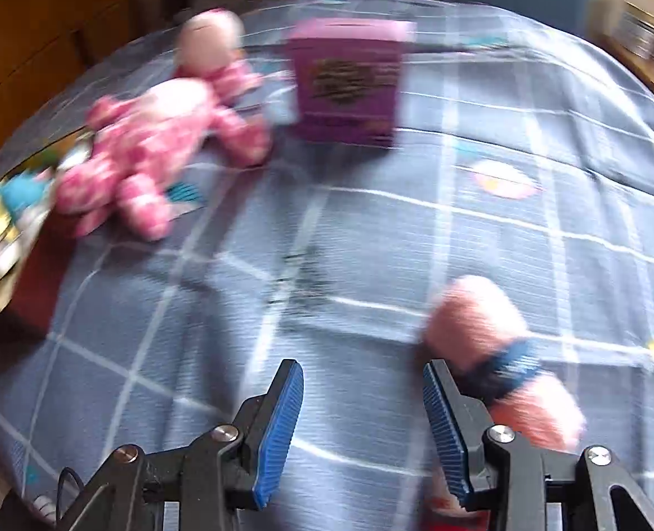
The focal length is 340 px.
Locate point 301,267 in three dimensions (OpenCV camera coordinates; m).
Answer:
(-0.019, 0.001, 0.253)

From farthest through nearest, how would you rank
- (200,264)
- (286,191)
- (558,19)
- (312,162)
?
(558,19) → (312,162) → (286,191) → (200,264)

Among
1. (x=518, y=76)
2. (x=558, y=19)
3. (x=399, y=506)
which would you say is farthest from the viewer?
(x=558, y=19)

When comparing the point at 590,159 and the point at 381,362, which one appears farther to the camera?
the point at 590,159

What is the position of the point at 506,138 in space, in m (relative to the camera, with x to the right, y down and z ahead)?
(0.197, -0.145, 0.328)

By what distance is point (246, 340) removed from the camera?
0.703ft

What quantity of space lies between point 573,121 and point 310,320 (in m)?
0.40

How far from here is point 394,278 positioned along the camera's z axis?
24.3 cm

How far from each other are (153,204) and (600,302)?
37.0 centimetres

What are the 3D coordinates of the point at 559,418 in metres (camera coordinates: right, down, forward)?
(0.119, 0.080, 0.135)

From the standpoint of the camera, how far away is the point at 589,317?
0.21m

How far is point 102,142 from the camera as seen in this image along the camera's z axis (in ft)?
0.82

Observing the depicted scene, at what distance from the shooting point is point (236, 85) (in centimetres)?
36.5

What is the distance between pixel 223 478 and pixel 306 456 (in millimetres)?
129

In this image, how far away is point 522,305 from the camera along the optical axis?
22.0cm

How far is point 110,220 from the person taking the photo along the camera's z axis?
30.6 cm

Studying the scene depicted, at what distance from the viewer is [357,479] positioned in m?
0.17

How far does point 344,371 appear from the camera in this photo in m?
0.21

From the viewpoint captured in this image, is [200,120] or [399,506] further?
[200,120]

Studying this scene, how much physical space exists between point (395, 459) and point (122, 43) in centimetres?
162.3

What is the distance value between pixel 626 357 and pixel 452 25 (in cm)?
59.3

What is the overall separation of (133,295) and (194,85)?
0.21 meters

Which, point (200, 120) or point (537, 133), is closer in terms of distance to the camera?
point (200, 120)
